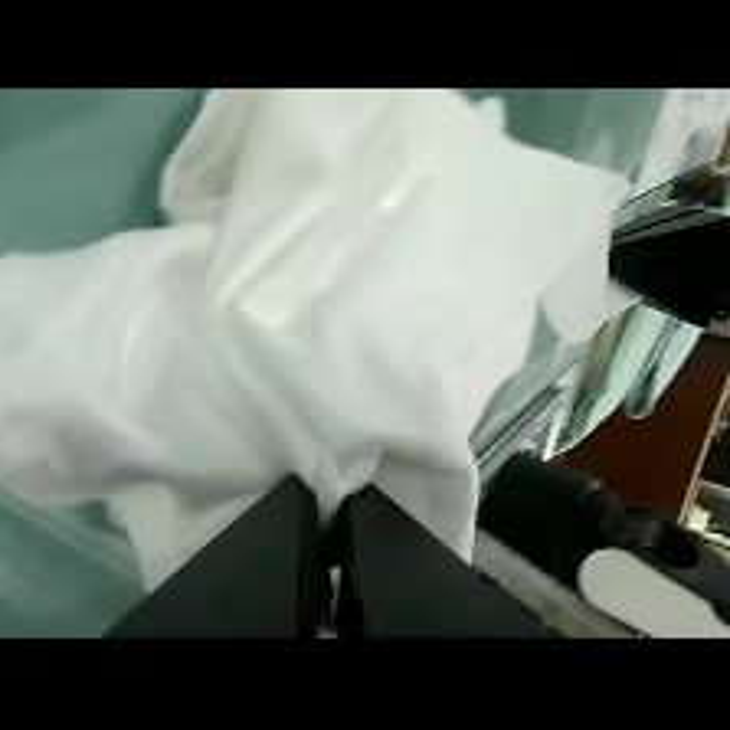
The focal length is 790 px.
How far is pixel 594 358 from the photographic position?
885 mm

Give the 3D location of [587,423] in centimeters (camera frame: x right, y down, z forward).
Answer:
(26.7, 7.1, 95.1)

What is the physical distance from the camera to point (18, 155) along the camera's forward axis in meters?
0.192

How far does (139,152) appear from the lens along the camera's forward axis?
0.224m

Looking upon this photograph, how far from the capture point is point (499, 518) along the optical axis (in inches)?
26.24

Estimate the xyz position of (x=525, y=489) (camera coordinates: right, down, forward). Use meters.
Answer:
(0.135, 0.105, 0.668)

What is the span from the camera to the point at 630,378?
3.338 ft

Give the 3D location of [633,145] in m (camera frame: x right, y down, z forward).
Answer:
(0.243, -0.199, 0.724)

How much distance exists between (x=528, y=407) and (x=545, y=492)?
9.3cm

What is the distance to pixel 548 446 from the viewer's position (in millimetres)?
837

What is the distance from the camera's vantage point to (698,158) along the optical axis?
104.8cm

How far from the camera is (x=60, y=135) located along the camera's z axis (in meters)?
0.201

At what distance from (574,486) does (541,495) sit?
0.029 metres

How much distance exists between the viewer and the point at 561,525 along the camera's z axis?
0.641 metres
